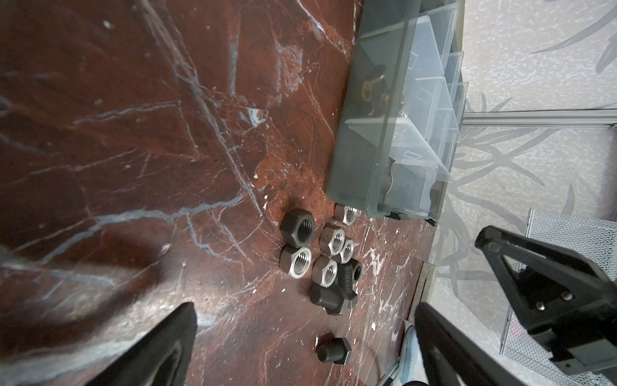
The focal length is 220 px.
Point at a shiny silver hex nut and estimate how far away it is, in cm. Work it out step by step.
Pixel: (333, 235)
Endpoints: (329, 256), (334, 225)
Apparent span = sqrt((334 - 329)**2 + (256 - 225)**2) = 31 px
True span ~ 2.7 cm
Depth = focal length * true span / apparent span = 220 * 2.7 / 31 = 19.2 cm
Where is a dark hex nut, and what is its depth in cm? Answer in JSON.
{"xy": [299, 221], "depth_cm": 15.3}
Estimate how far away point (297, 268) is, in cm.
16.9
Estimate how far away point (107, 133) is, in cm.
8.0
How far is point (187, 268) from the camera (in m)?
0.112
